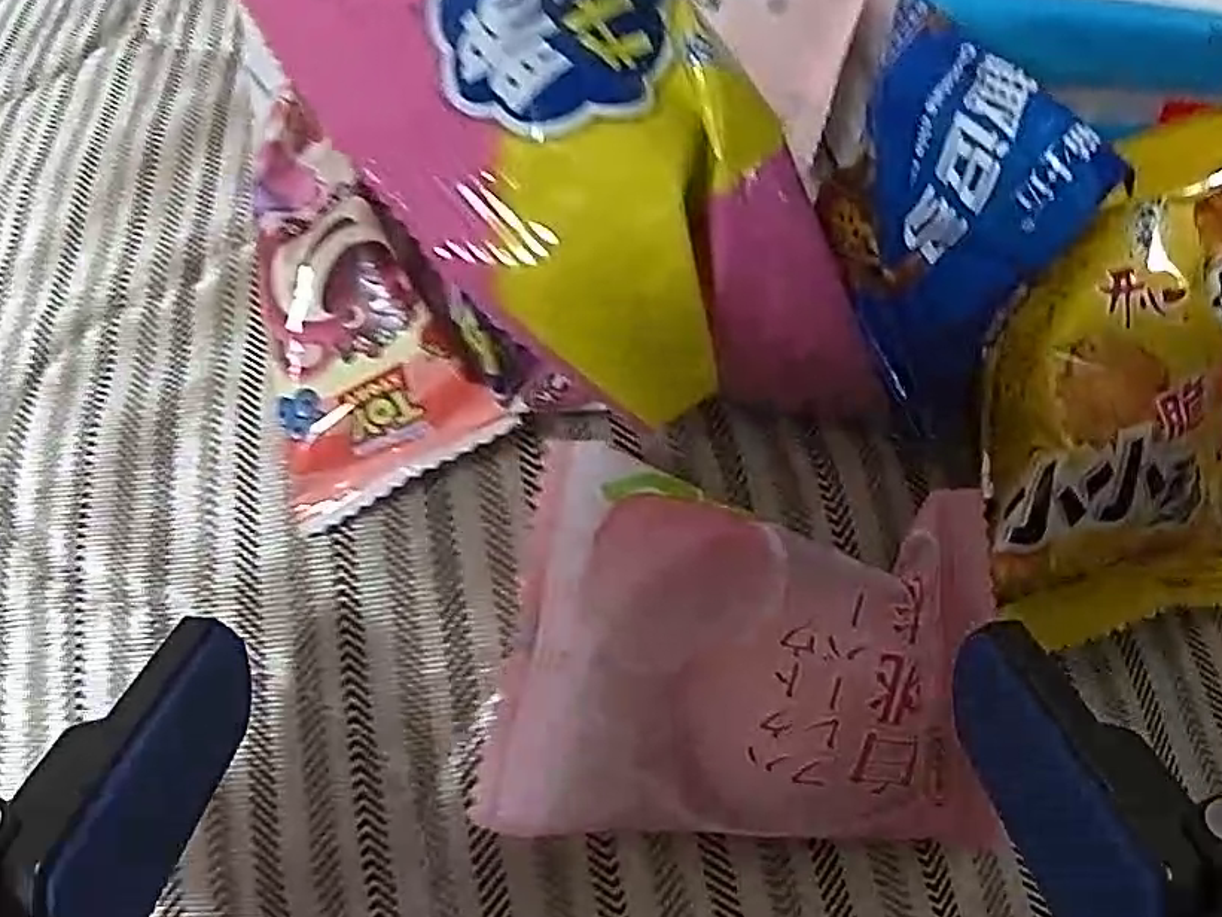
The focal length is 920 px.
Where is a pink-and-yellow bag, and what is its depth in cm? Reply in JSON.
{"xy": [575, 176], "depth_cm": 11.2}
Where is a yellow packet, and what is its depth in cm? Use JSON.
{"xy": [1111, 414], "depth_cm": 11.9}
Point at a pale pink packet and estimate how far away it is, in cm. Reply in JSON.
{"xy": [739, 682], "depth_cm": 11.1}
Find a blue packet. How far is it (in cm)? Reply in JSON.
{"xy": [977, 206], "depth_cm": 12.4}
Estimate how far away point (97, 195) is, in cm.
18.1
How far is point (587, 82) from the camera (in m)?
0.11
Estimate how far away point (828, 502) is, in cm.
14.6
